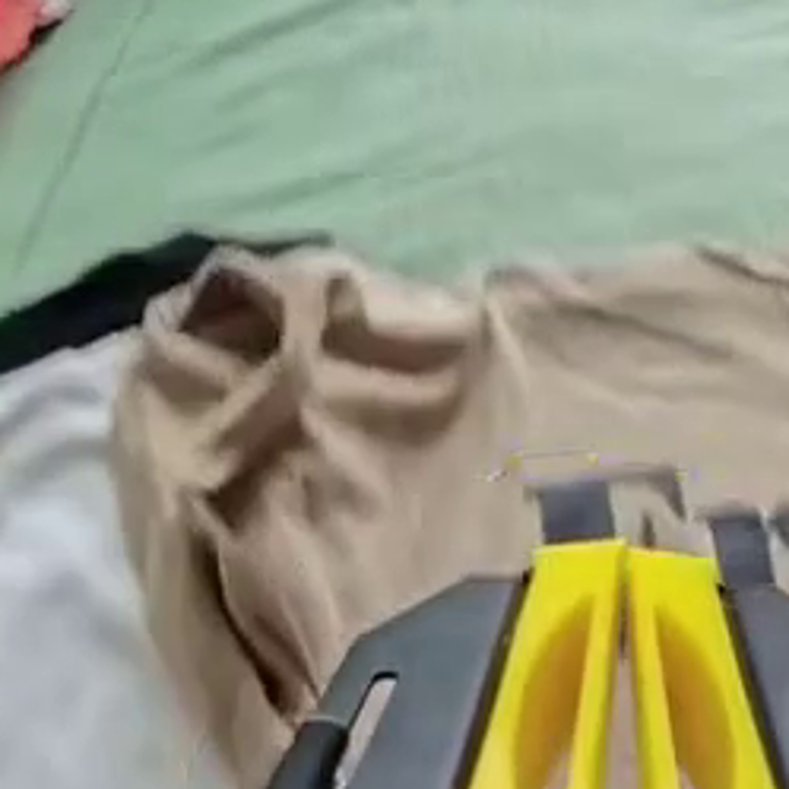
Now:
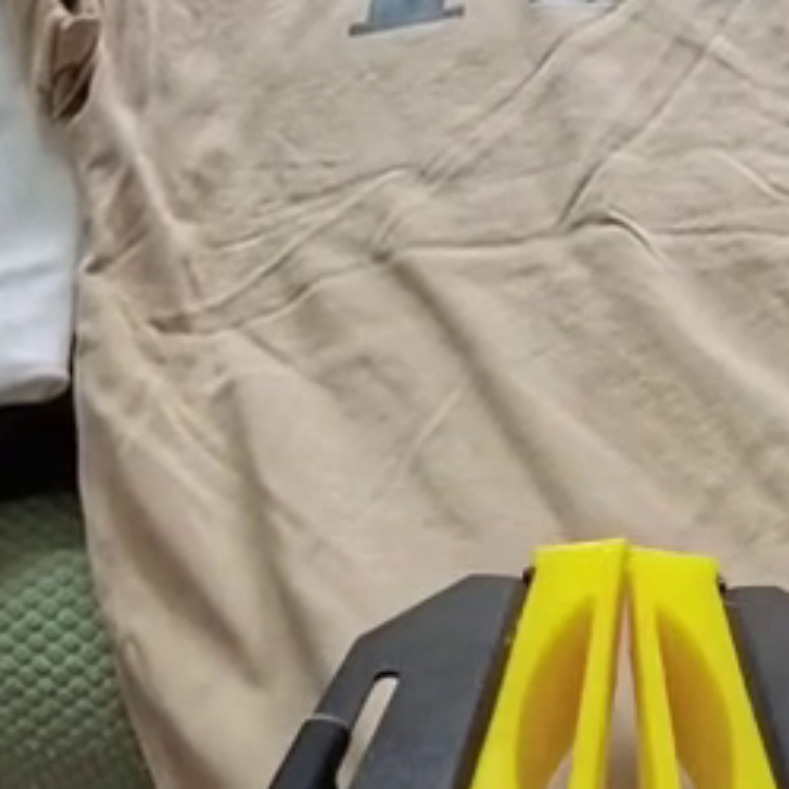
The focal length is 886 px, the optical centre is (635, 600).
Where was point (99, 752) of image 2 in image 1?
out of view
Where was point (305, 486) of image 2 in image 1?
out of view
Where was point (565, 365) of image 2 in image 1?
out of view
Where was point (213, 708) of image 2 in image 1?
out of view
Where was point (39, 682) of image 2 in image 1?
out of view
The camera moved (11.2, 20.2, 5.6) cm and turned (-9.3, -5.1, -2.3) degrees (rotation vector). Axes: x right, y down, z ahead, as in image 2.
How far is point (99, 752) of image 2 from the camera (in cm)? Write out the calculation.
In image 1: out of view, so can't triangulate
Estimated depth ≈ 26.6 cm
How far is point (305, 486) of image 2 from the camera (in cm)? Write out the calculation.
In image 1: out of view, so can't triangulate
Estimated depth ≈ 25.1 cm
